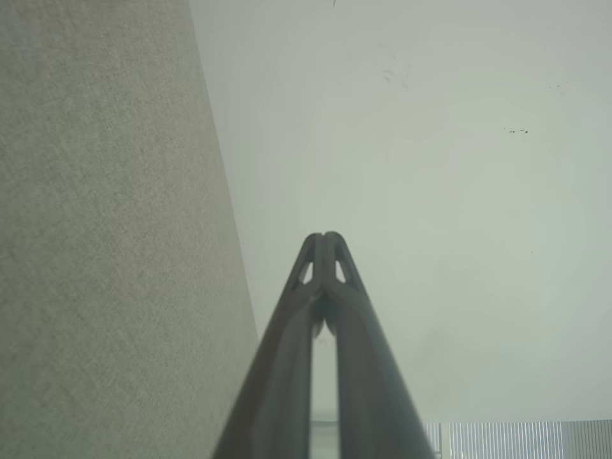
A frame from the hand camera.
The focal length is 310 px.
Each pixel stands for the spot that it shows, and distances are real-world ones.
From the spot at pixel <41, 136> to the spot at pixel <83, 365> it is 0.124 m.
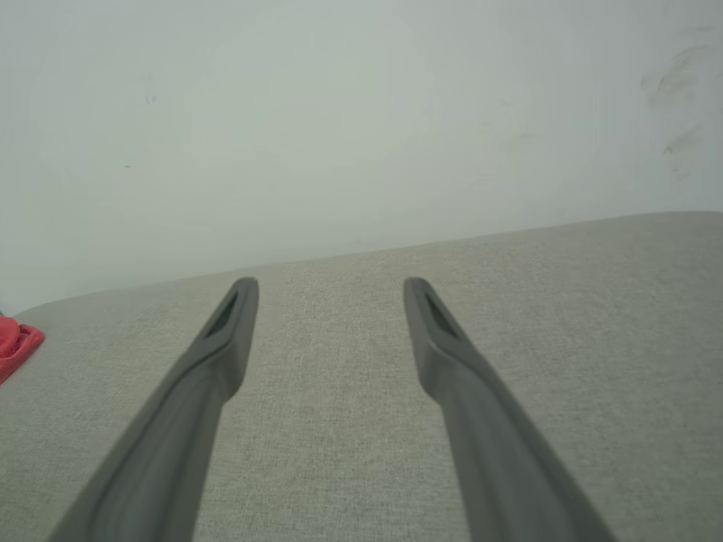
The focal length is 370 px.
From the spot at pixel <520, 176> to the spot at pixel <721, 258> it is 0.273 m.
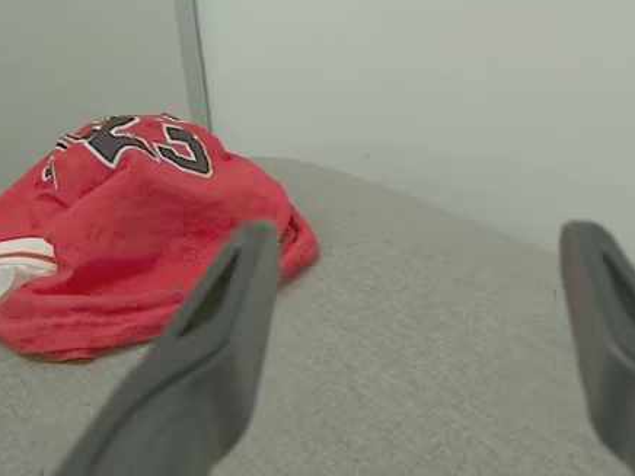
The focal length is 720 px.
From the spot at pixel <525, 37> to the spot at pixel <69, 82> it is 0.582 m.
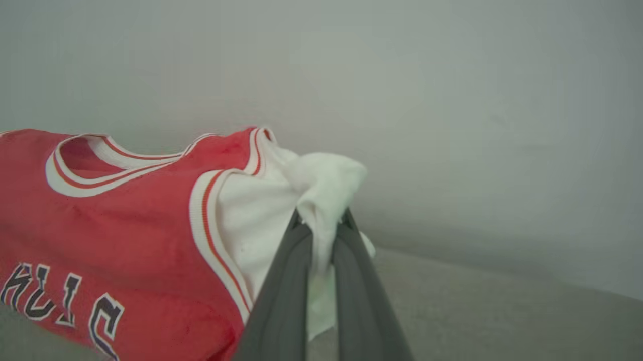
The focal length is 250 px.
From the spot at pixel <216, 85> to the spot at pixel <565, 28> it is 0.323 m.
